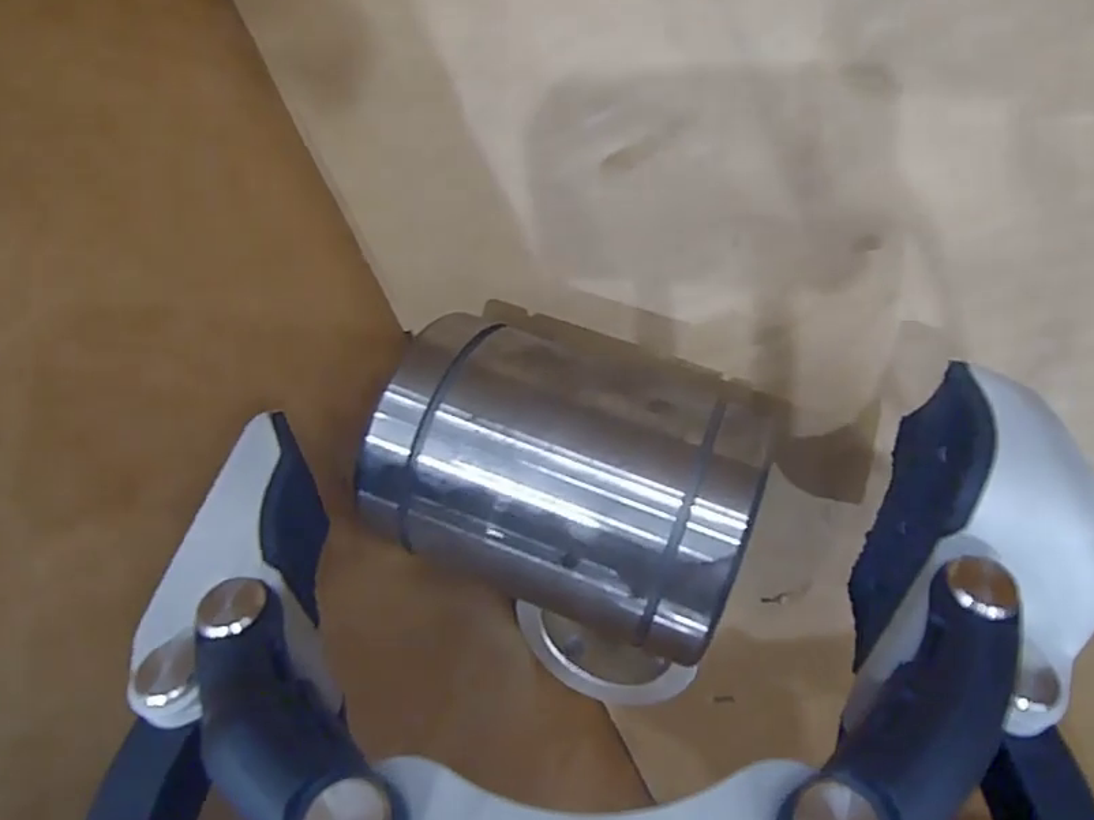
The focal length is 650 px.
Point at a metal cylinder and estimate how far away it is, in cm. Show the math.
Location: (603, 485)
Edge pixels: (380, 395), (745, 541)
Size in pixels = sqrt((745 - 380)**2 + (541 - 395)**2) = 393 px
Physical size ~ 6.7 cm
Depth = focal length * physical size / size in pixels = 650 * 6.7 / 393 = 11.1 cm
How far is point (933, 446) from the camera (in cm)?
9.7
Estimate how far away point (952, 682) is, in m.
0.067
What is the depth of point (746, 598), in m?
0.160
